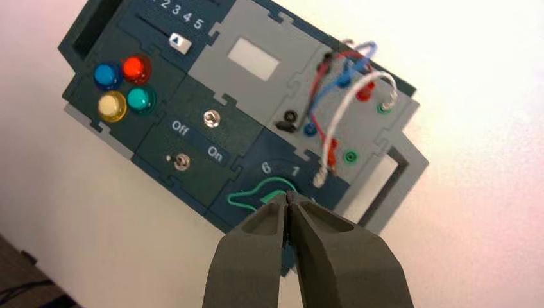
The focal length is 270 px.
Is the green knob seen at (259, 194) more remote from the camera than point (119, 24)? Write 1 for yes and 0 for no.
0
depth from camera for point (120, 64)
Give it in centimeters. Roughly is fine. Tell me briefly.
Point (120, 64) has a depth from the camera of 29 cm.
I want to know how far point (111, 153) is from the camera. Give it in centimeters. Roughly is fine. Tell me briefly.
From the lens, point (111, 153) is about 39 cm away.
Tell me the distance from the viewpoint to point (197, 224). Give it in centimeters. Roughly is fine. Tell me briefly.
The distance from the camera to point (197, 224) is 36 cm.
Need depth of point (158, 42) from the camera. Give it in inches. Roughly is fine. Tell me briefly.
The camera is separated from point (158, 42) by 11 in.
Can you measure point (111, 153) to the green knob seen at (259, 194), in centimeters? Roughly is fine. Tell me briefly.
The distance of point (111, 153) from the green knob seen at (259, 194) is about 26 cm.
